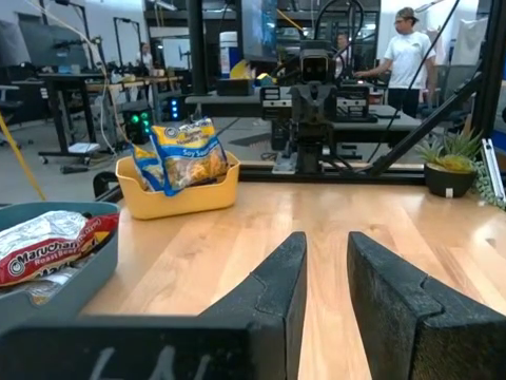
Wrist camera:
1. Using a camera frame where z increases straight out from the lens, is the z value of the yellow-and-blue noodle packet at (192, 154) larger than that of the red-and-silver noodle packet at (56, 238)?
Yes
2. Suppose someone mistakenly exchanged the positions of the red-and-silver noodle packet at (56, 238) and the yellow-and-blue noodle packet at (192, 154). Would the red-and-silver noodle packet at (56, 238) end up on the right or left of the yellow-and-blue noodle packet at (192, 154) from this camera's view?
Right
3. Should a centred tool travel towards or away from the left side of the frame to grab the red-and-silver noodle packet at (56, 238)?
Towards
